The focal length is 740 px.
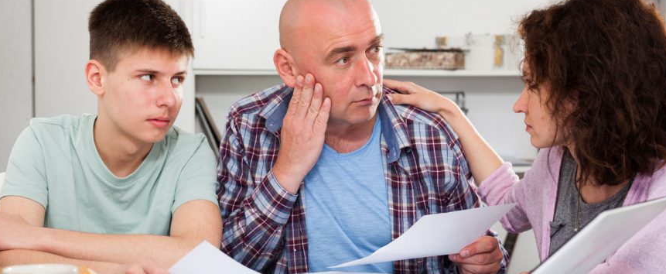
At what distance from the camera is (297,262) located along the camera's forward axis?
5.02ft

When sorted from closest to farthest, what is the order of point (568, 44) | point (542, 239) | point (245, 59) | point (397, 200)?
1. point (568, 44)
2. point (542, 239)
3. point (397, 200)
4. point (245, 59)

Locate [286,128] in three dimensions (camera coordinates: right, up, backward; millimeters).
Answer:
(-92, 18, -1472)

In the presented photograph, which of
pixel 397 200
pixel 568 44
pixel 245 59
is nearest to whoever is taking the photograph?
pixel 568 44

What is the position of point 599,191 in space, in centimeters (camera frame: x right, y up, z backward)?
(43, -9, -117)

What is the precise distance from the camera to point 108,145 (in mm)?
1532

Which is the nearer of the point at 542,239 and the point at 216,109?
the point at 542,239

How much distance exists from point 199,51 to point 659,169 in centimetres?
234

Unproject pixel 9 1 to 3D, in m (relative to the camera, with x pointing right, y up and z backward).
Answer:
(-1.25, 0.52, -2.91)

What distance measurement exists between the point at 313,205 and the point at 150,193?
334 millimetres

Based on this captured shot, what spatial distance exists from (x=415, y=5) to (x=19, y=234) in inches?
100

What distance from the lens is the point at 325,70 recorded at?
1.55 metres

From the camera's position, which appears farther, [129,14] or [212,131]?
[212,131]

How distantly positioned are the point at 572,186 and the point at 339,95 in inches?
20.2

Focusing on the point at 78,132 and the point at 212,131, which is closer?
the point at 78,132

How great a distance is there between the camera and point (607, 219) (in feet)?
2.31

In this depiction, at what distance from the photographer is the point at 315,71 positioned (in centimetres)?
157

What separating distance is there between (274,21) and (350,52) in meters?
1.67

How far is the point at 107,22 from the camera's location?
1567 mm

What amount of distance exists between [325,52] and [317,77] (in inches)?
2.2

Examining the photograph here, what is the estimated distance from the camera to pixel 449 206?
156 cm

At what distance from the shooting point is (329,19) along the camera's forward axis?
1541 mm

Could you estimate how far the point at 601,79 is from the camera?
1036mm
